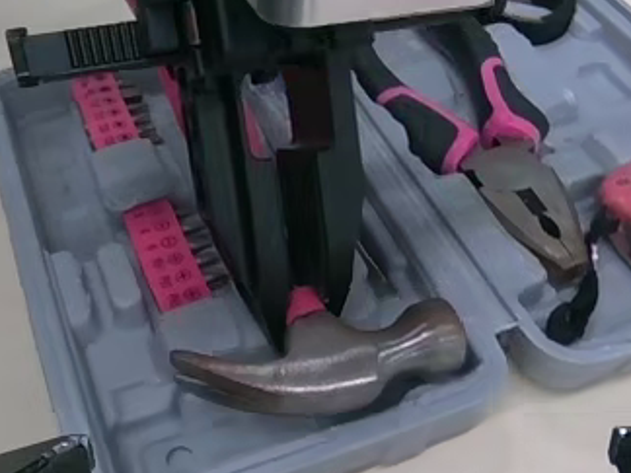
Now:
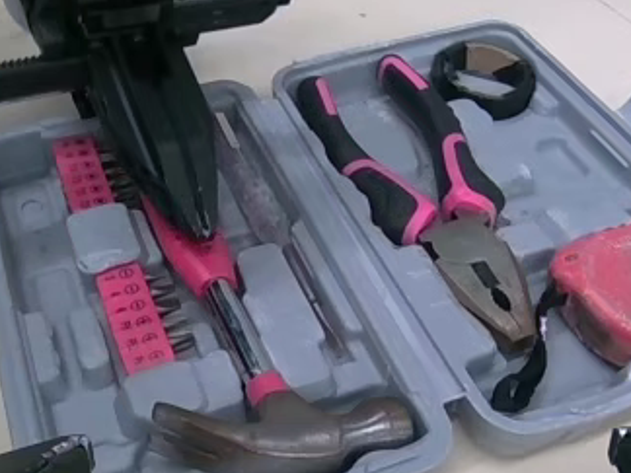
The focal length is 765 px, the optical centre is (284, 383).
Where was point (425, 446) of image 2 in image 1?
[478, 378]
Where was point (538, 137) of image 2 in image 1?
[579, 62]
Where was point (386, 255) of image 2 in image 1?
[428, 185]
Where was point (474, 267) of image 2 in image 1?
[520, 195]
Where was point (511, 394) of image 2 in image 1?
[566, 322]
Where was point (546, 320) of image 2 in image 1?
[597, 248]
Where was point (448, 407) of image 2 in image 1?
[500, 338]
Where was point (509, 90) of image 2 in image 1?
[547, 13]
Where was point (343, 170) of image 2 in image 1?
[377, 99]
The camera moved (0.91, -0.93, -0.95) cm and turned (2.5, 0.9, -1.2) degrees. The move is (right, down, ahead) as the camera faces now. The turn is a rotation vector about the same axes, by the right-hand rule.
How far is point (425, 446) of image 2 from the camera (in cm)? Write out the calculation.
Same point in image 1: (478, 378)
Lens distortion: small
Corrected for the turn = (478, 378) rotated by (-2.5, -0.9, 1.2) degrees = (465, 415)
Shift in x = 465 - 425 = 40 px
Pixels from centre = 465 - 284 = 181 px
Depth = (focal length * move right - pixels from centre * move ahead) / shift = (765 * 0.91 - 181 * (-0.95)) / 40 = (696.15 - (-171.95)) / 40 = 868.1 / 40 = 21.7 cm
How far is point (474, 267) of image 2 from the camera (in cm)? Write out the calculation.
Same point in image 1: (520, 195)
Lens distortion: small
Corrected for the turn = (520, 195) rotated by (-2.5, -0.9, 1.2) degrees = (508, 236)
Shift in x = 508 - 474 = 34 px
Pixels from centre = 508 - 284 = 224 px
Depth = (focal length * move right - pixels from centre * move ahead) / shift = (765 * 0.91 - 224 * (-0.95)) / 34 = (696.15 - (-212.8)) / 34 = 908.95 / 34 = 26.7 cm
